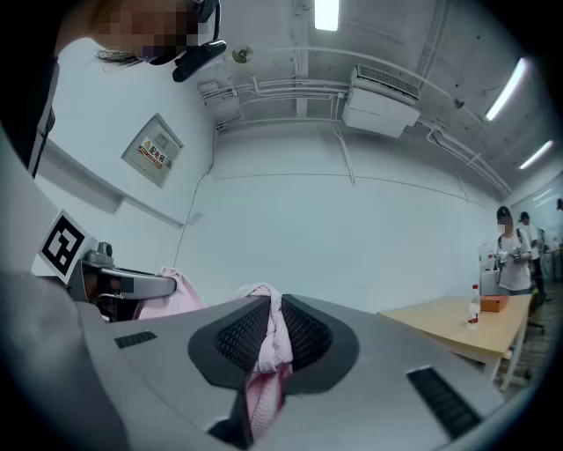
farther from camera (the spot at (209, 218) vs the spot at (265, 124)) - The spot at (265, 124)
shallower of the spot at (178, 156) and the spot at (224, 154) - The spot at (178, 156)
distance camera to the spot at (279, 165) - 1.33 meters
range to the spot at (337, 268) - 0.99 meters
